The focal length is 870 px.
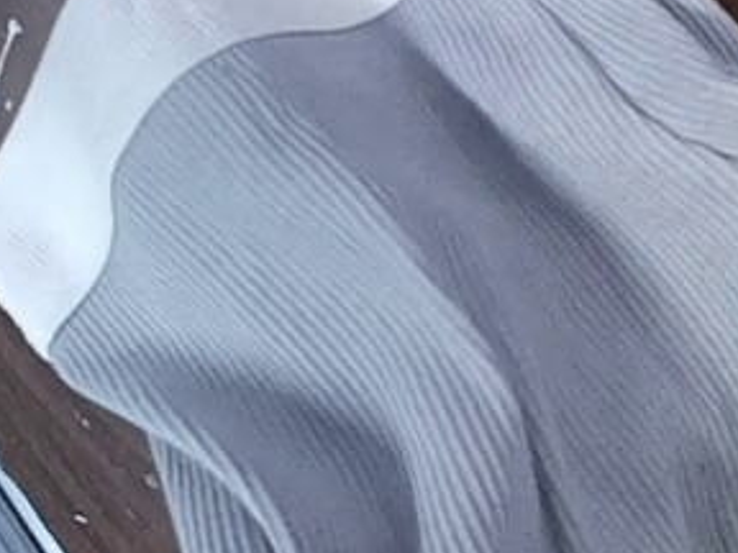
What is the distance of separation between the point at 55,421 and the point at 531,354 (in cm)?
15.6

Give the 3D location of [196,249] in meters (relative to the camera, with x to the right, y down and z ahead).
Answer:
(-0.027, -0.004, 0.136)

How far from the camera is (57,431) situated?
224mm

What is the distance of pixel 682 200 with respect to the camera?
122 mm

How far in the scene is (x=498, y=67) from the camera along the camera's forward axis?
145mm

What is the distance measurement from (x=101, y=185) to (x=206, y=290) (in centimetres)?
3.1

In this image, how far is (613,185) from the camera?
128mm

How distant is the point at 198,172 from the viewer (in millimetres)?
138

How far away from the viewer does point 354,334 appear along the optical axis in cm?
11.9

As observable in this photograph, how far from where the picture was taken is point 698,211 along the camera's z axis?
12.1 centimetres

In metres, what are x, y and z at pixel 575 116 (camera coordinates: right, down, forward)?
(0.033, -0.025, 0.134)

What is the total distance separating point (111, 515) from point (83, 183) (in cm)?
10.3

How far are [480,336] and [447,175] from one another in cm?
3.0

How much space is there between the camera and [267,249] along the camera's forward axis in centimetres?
12.9

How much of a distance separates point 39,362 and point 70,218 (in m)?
0.094

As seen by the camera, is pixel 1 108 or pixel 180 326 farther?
pixel 1 108

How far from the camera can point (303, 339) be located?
123 millimetres

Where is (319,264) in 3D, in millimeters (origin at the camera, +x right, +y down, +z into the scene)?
(-7, -2, 124)

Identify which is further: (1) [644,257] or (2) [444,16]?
(2) [444,16]

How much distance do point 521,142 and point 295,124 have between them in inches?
1.43

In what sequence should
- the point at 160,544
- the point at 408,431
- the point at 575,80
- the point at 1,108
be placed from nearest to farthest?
1. the point at 408,431
2. the point at 575,80
3. the point at 160,544
4. the point at 1,108

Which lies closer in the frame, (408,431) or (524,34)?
(408,431)

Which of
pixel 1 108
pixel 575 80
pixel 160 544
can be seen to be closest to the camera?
pixel 575 80
